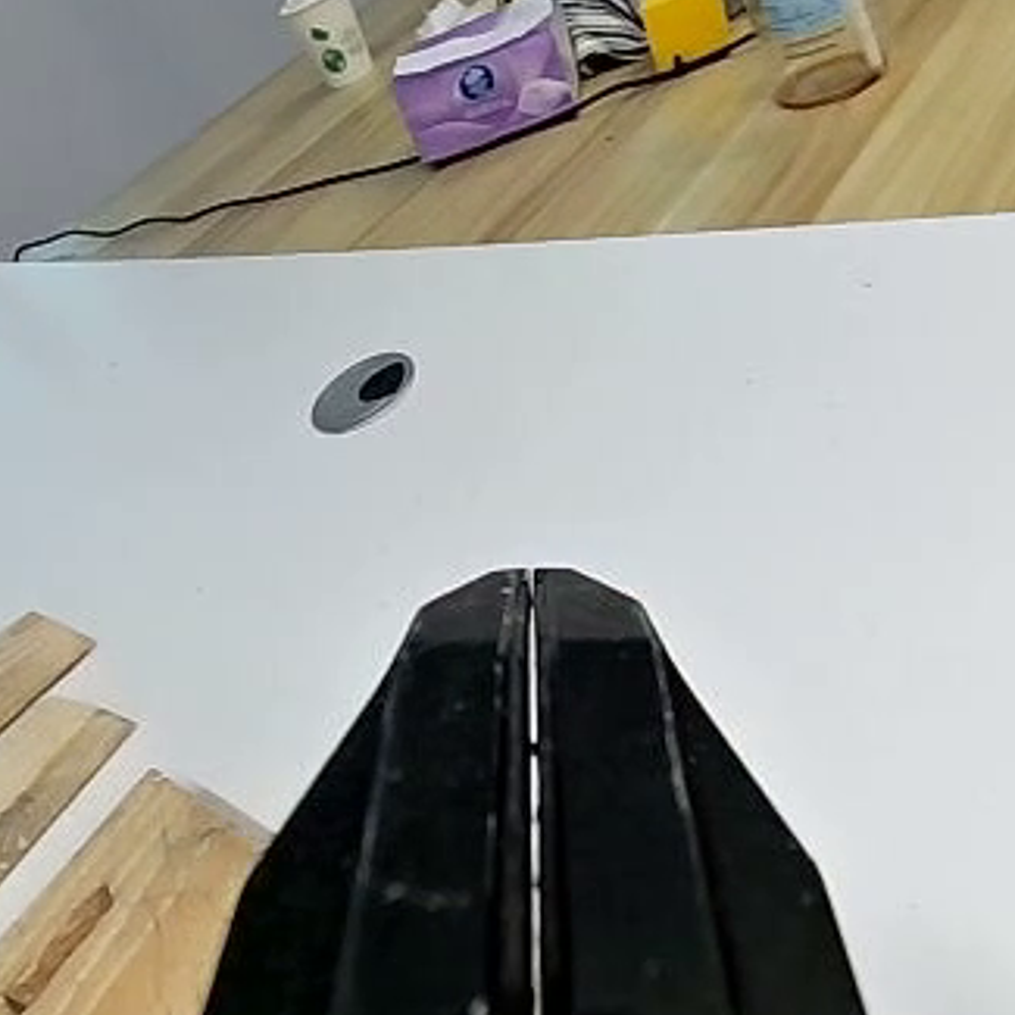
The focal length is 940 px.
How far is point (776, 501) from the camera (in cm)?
32.5
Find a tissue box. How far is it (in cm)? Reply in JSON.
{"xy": [485, 82], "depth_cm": 65.4}
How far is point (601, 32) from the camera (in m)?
0.711
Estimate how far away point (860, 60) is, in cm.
51.5
